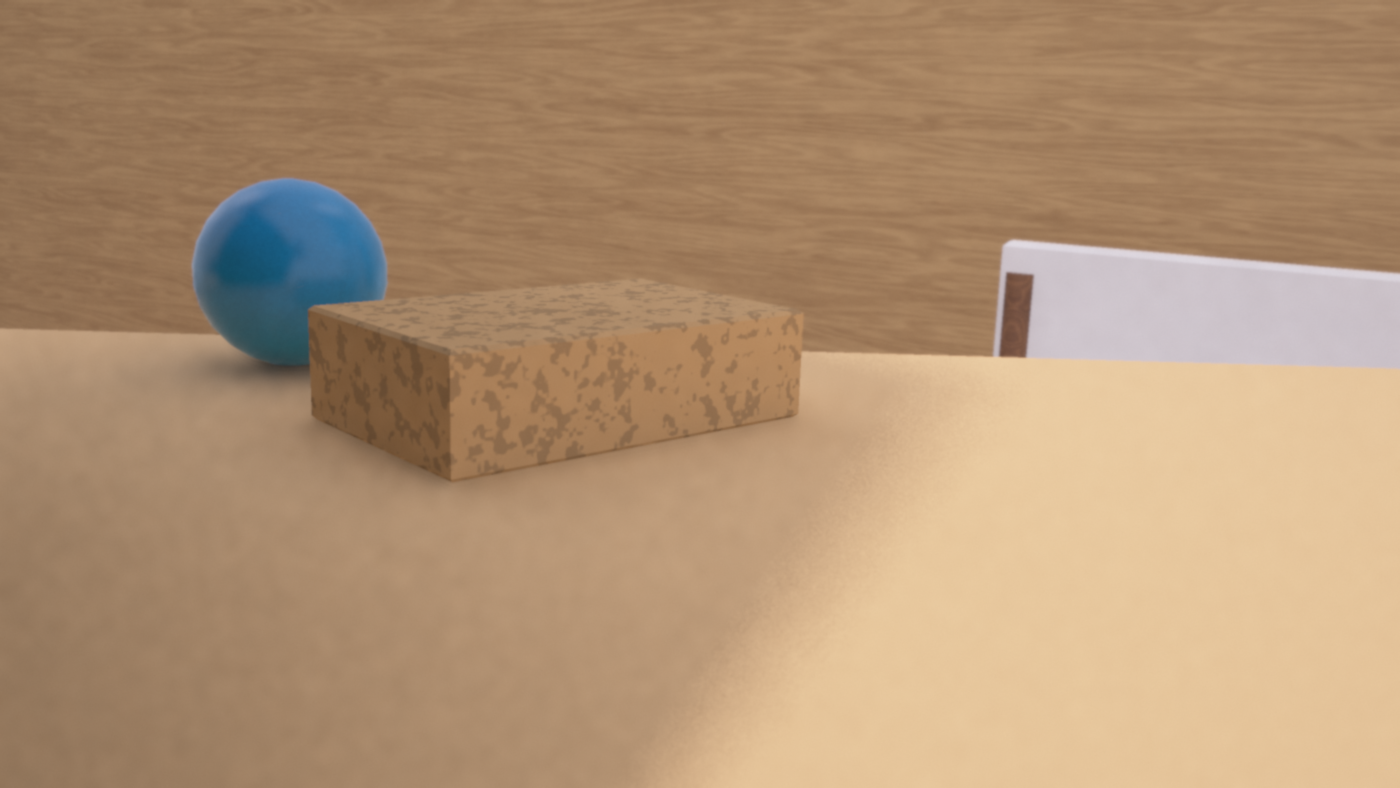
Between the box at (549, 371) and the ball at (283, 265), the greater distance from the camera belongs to the ball.
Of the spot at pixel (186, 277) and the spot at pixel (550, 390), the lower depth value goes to the spot at pixel (550, 390).
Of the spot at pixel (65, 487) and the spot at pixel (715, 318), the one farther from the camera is the spot at pixel (715, 318).
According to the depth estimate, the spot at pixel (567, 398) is 8.8 inches from the camera.
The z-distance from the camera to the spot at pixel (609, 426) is 9.1 inches.
